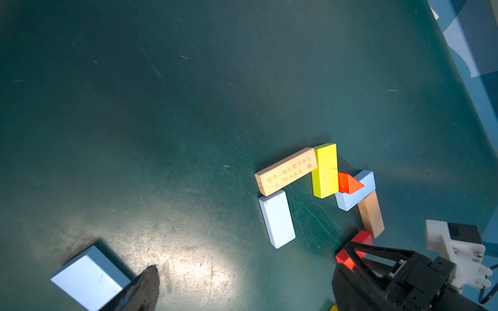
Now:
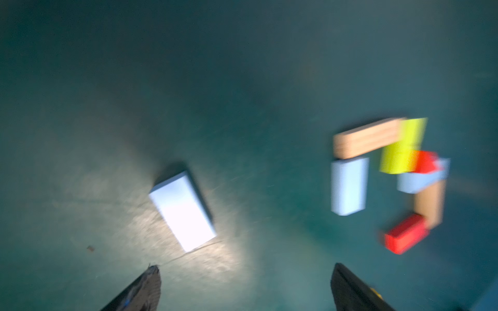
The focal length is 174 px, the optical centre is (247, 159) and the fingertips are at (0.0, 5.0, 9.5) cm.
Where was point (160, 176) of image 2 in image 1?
[70, 255]
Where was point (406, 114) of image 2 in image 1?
[323, 139]
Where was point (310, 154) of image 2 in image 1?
[234, 196]
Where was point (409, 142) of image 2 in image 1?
[328, 167]
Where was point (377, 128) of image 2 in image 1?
[292, 161]
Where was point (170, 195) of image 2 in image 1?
[77, 274]
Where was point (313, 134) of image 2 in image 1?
[232, 178]
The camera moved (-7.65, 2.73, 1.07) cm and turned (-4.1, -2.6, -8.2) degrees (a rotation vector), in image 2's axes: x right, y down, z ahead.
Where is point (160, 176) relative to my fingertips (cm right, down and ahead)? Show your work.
Same point in image 1: (70, 255)
Lens distortion: small
Corrected for the turn = (70, 255) rotated by (4.1, 2.6, 8.2) degrees = (80, 212)
Parallax in x = 80 - 160 = -80 px
Pixels from centre = 80 - 247 = -167 px
Depth = (focal length × move right - pixels from centre × move ahead) / parallax = (174 × (-7.65) - (-167) × 1.07) / (-80) = (-1331.1 - (-178.69)) / (-80) = -1152.41 / (-80) = 14.4 cm
Right of the camera = (x - centre x) × depth / focal length = (160 - 247) × 14.4 / 174 = -7.2 cm
Down from the camera = (y - centre y) × depth / focal length = (176 - 159) × 14.4 / 174 = 1.4 cm
Offset = (right, down, depth) - fingertips = (-7.2, 1.4, 14.4) - (0.0, 5.0, 9.5) = (-7.2, -3.6, 4.9) cm
Would the fingertips close on that exact spot? no
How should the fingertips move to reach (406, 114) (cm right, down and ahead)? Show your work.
Same point in image 1: (323, 139)
Lens distortion: small
Corrected for the turn = (323, 139) rotated by (4.1, 2.6, 8.2) degrees = (336, 138)
Parallax in x = 336 - 406 = -70 px
Pixels from centre = 336 - 247 = 89 px
Depth = (focal length × move right - pixels from centre × move ahead) / parallax = (174 × (-7.65) - 89 × 1.07) / (-70) = (-1331.1 - 95.23) / (-70) = -1426.33 / (-70) = 20.4 cm
Right of the camera ≈ 18.7 cm
Down from the camera ≈ -5.0 cm
Offset = (right, down, depth) - fingertips = (18.7, -5.0, 20.4) - (0.0, 5.0, 9.5) = (18.7, -10.0, 10.9) cm
Would the fingertips close on that exact spot? no
